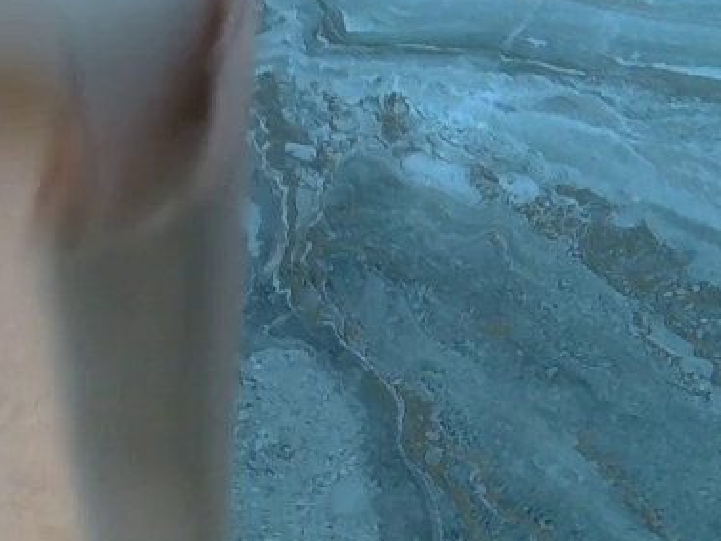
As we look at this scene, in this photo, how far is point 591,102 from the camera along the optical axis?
1.027ft

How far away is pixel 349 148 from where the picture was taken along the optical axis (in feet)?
1.052

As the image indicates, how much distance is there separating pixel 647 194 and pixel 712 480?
11.0 centimetres

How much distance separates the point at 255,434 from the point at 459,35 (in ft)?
0.700

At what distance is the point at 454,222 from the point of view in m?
0.284

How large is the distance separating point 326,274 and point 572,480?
0.114 metres

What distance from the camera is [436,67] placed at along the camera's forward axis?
344 millimetres

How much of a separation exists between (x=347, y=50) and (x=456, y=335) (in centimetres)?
17.3

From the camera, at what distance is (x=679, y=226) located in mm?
267

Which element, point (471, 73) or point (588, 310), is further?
point (471, 73)

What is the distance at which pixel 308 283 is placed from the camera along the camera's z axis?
27.7 cm

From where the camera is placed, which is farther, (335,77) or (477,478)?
(335,77)

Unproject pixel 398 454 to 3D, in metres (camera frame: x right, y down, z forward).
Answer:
(0.012, 0.057, 0.228)

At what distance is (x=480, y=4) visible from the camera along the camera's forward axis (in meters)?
0.368

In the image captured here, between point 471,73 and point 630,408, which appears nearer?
point 630,408

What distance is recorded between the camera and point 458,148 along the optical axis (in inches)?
12.18

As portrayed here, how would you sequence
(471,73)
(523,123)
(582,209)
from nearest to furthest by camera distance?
1. (582,209)
2. (523,123)
3. (471,73)

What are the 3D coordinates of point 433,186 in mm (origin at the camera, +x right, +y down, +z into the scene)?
(28, -32, 298)

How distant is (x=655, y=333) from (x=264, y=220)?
0.150 meters

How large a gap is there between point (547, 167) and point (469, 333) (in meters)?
0.081

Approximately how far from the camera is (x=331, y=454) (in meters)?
0.231

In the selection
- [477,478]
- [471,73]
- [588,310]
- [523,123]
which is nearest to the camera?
[477,478]

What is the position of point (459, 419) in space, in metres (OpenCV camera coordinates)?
(0.031, 0.047, 0.232)
